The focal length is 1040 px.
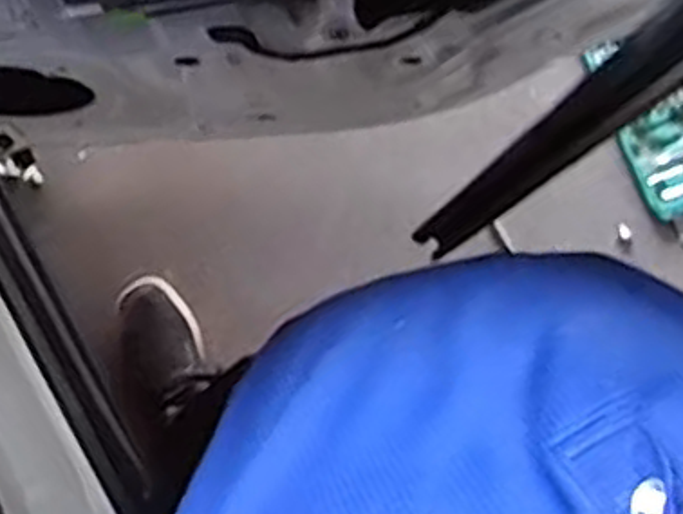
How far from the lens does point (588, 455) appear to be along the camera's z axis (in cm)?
29.2

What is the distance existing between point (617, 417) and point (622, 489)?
0.095ft

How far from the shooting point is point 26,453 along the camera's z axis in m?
1.087

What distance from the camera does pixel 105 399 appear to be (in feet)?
3.899

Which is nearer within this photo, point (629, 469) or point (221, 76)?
point (629, 469)

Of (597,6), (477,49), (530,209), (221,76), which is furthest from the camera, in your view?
(530,209)

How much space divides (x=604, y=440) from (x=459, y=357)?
0.263 ft

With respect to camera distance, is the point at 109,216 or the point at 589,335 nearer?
the point at 589,335

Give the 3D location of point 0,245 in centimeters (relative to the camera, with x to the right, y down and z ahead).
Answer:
(-38.2, -1.4, 119.0)

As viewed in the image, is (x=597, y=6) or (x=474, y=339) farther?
(x=597, y=6)

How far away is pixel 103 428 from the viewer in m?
1.166

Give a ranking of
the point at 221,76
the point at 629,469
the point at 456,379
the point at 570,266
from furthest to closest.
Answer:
the point at 221,76 → the point at 570,266 → the point at 456,379 → the point at 629,469

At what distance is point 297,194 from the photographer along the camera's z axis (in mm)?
1482

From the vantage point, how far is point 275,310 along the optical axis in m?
1.548

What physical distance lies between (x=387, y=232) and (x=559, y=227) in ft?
0.789

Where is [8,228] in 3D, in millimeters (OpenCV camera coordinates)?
(-381, -33, 1212)

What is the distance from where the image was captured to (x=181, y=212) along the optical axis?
1530 mm

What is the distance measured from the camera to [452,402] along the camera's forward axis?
33.6 centimetres

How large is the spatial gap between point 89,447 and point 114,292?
449 millimetres

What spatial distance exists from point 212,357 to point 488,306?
1.071 m

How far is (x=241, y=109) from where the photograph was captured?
98.4 cm

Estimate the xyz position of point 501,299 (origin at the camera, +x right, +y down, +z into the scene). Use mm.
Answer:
(64, 17, 419)

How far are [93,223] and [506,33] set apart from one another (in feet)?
2.972
